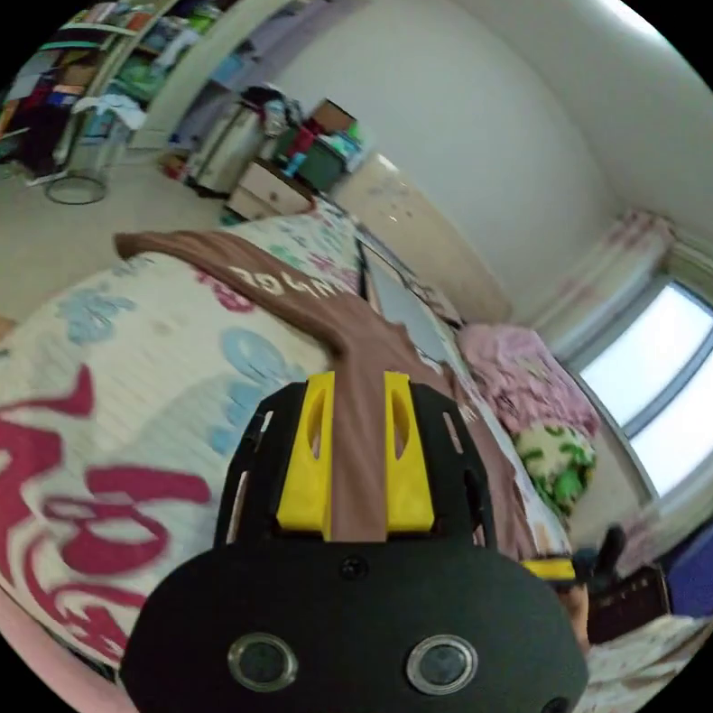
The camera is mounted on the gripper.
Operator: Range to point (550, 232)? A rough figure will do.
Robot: 8 ft
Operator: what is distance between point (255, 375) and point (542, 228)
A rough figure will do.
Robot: 12 ft
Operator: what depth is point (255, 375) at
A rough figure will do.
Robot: 1 ft
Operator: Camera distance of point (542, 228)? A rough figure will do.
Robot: 8 ft
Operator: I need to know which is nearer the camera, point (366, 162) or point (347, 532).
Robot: Point (347, 532)
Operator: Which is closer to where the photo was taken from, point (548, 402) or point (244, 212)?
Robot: Point (548, 402)
